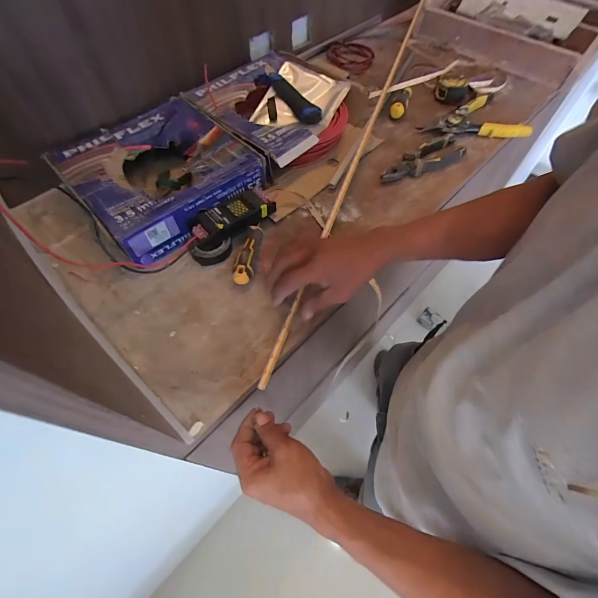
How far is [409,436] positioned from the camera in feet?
1.381

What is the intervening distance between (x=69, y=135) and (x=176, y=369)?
0.479m

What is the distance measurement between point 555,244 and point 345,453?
4.039 ft

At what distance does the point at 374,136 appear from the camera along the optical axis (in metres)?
0.669

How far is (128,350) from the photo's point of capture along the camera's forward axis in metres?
0.440

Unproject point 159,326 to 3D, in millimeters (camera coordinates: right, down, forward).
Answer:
(-198, 40, 460)

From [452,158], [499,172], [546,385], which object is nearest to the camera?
[546,385]

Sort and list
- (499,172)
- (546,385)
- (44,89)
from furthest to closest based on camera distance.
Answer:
(499,172), (44,89), (546,385)

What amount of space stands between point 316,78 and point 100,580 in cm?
115.8

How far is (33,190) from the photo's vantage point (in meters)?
0.576

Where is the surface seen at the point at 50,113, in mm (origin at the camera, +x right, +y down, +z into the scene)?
(-416, -310, 542)

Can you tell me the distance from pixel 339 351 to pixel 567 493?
0.682 metres

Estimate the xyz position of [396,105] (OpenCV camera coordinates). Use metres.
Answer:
(0.209, -0.415, 0.694)

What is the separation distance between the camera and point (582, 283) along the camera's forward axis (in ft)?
0.665

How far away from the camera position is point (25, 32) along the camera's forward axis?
46.4 cm

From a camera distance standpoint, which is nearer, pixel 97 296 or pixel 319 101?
pixel 97 296

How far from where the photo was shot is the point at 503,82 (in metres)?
0.793

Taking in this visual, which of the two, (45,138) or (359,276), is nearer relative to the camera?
(359,276)

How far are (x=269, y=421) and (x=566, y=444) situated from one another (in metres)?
0.284

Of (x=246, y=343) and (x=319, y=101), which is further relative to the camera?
(x=319, y=101)

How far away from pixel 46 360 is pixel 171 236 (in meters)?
0.350

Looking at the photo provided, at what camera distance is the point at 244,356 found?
0.443 metres

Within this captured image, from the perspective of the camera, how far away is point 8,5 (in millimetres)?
435
